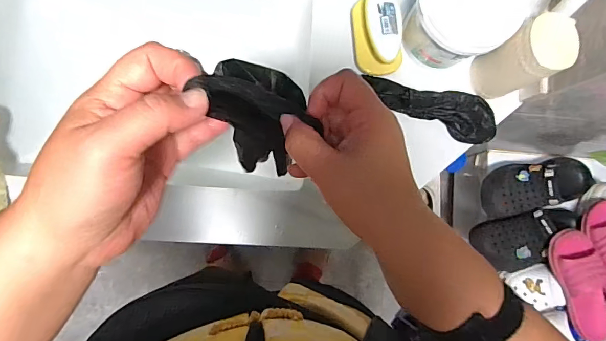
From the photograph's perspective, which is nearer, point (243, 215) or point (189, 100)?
point (189, 100)

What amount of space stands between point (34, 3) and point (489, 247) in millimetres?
966

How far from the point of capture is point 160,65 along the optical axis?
21.0cm

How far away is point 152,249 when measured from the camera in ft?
4.39

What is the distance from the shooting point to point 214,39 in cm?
62.7

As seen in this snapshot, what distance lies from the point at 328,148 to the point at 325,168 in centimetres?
1.3

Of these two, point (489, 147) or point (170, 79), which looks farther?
point (489, 147)

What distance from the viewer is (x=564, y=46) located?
46.1 cm

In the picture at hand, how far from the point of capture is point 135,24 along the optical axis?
60.2 centimetres

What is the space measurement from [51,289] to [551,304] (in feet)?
3.28

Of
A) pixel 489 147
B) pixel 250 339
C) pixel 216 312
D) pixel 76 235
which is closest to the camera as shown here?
pixel 76 235

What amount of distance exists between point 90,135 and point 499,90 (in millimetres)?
530

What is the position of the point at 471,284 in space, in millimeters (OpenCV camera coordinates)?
(113, 76, 266)

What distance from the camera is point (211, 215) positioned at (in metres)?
0.56

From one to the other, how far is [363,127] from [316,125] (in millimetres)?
30

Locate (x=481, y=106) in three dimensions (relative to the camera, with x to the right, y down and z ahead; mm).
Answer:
(267, -96, 589)

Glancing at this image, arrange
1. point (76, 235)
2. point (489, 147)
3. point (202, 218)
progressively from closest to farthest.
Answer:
1. point (76, 235)
2. point (202, 218)
3. point (489, 147)

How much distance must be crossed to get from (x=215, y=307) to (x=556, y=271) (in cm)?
76.5

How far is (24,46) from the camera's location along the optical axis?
56.3cm

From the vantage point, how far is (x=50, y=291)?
0.652ft

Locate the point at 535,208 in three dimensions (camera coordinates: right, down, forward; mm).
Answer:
(522, 84, 889)

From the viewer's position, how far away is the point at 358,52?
0.58 m

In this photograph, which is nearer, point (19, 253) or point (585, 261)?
point (19, 253)
